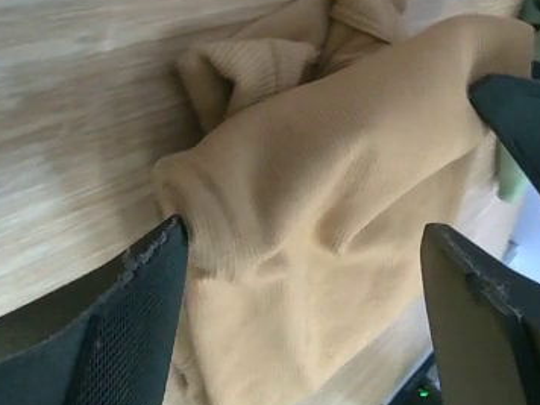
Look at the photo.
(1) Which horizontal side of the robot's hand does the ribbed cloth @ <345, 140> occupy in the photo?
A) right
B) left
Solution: A
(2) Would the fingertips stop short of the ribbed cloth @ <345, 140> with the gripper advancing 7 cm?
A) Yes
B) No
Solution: B
